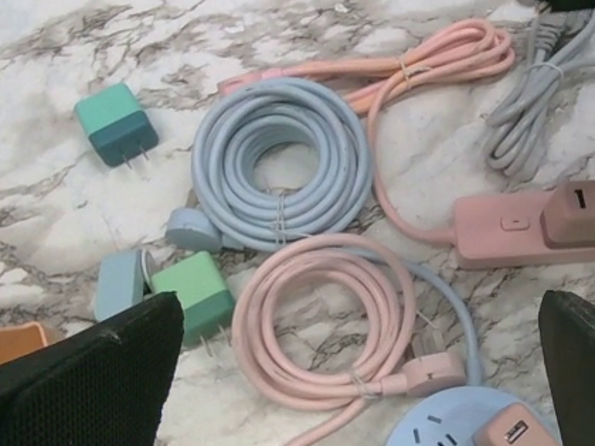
**Question:** Would the pink power strip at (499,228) have to shift right in the image to move horizontally toward the teal plug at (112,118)?
**Answer:** no

**Question:** If you edit the photo so the teal plug and the pink power strip trade places, would the teal plug then be on the left or right of the pink power strip?
**Answer:** right

